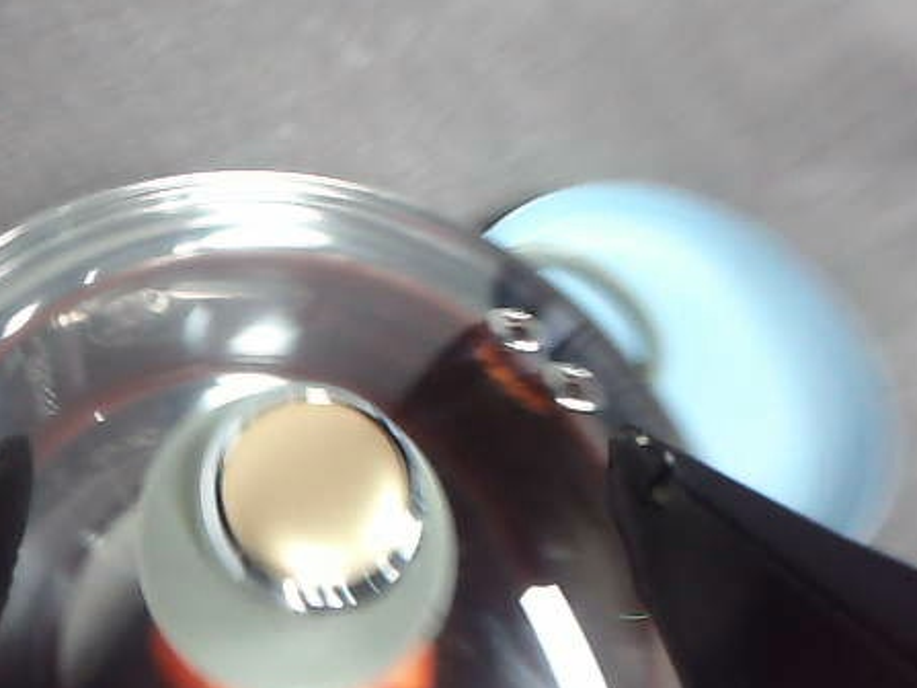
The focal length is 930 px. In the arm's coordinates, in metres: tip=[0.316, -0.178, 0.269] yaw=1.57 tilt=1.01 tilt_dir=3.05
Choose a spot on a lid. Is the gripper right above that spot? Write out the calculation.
Lid: at (314, 419)
Going straight down, the gripper lands at: (271, 662)
Gap right in the picture ≈ 0.005 m
Gap up in the picture ≈ 0.042 m
Picture right, in the arm's axes = (cos(yaw), sin(yaw)) = (cos(1.57), sin(1.57)) = (0.001, 1.000)
Picture up, in the arm's axes = (-sin(yaw), cos(yaw)) = (-1.000, 0.001)
Move = gap right × picture right + gap up × picture up = 0.005 × (0.001, 1.000) + 0.042 × (-1.000, 0.001) = (-0.042, 0.005) m
New position = tip + move = (0.316, -0.178) + (-0.042, 0.005) = (0.274, -0.173) m
Distance to move = √((-0.042)² + 0.005²) = 0.042 m
Lined up (within 0.02 m)? 0.042 ≥ 0.02, so no
